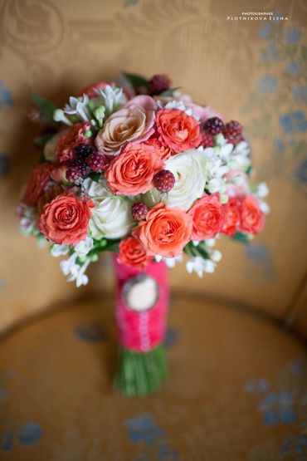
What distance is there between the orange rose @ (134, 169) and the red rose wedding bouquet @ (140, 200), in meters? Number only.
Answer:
0.041
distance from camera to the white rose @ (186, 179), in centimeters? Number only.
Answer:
46.5
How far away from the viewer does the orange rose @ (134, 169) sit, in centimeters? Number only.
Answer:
44.7
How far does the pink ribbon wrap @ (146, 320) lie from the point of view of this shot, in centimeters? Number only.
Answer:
60.0
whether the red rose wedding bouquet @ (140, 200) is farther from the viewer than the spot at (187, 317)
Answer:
Nope
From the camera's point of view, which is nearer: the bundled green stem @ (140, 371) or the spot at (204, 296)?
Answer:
bundled green stem @ (140, 371)
